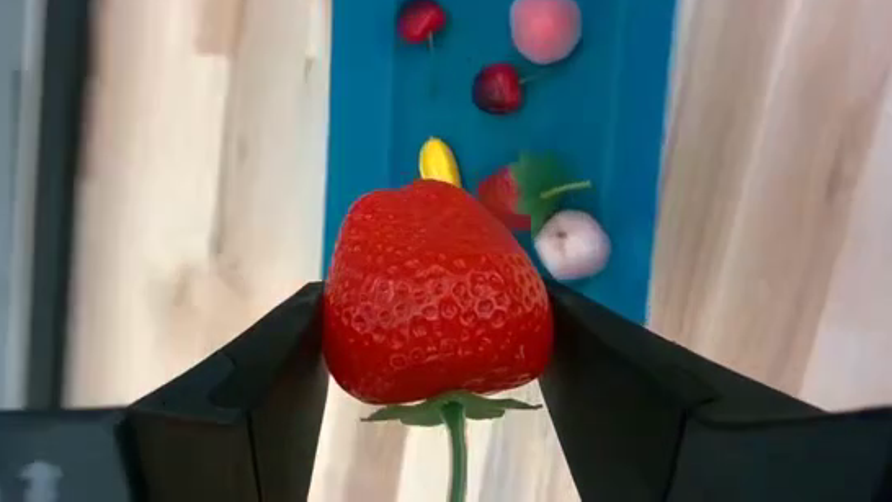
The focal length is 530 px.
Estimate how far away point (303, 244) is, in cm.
29.6
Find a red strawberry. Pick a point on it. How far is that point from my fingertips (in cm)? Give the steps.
Where the fingertips would meet: pixel (428, 305), depth ≈ 11.0 cm
Red strawberry: pixel (437, 314), depth ≈ 8.3 cm
Ahead = object depth - fingertip depth = 8.3 - 11.0 = -2.7 cm
Right of the fingertips ≈ -0.1 cm
Down from the fingertips ≈ -0.3 cm
Distance = √(ahead² + right² + down²) = √((-2.7)² + (-0.1)² + (-0.3)²) = 2.7 cm
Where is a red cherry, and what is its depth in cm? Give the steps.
Position in the image: (495, 85)
Opposite edges: (472, 88), (521, 88)
Size in pixels = 521 - 472 = 49 px
Physical size ≈ 2.2 cm
Depth = focal length × physical size / size in pixels = 530 × 2.2 / 49 = 23.8 cm
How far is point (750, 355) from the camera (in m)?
0.244
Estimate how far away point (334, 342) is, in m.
0.089
